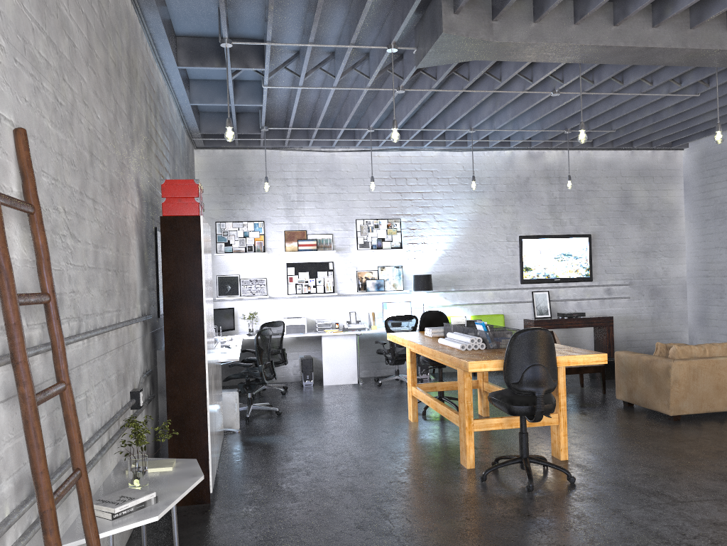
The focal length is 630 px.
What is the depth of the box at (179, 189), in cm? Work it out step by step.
Edges: (161, 188), (202, 188)
Physical size ≈ 29.8 cm
Size in pixels = 202 − 161 = 41 px
Depth = focal length × physical size / size in pixels = 630 × 29.8 / 41 = 457.9 cm
